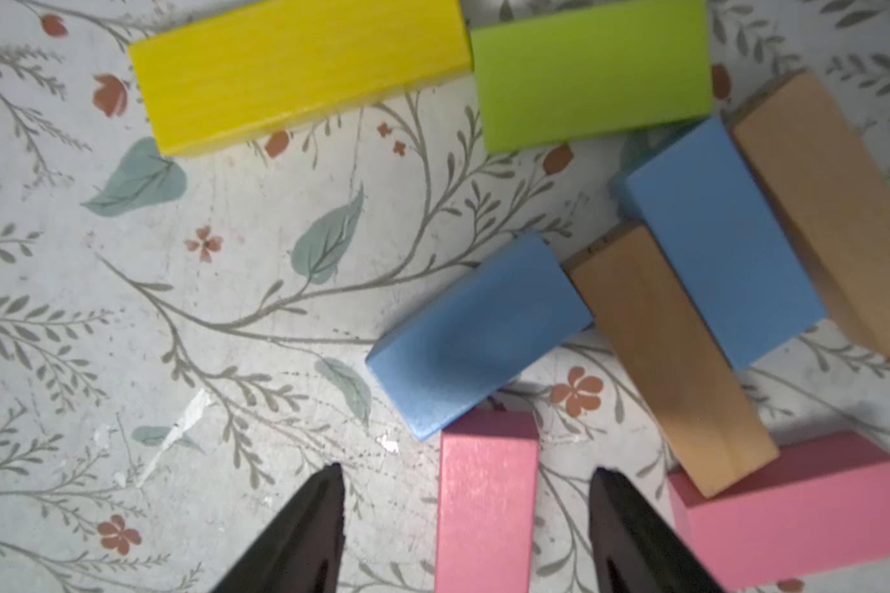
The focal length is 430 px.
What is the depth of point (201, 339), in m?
0.139
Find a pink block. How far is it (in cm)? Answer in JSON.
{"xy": [813, 514], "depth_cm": 12.5}
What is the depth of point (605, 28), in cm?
11.2
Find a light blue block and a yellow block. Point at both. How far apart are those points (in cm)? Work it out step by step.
Light blue block: pixel (513, 308), depth ≈ 12.0 cm
Yellow block: pixel (364, 35), depth ≈ 11.4 cm
Difference across the image ≈ 7.9 cm
Depth difference = 12.0 - 11.4 = 0.6 cm
Distance = √(difference across the image² + depth difference²) = √(7.9² + 0.6²) = 7.9 cm
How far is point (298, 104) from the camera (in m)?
0.117
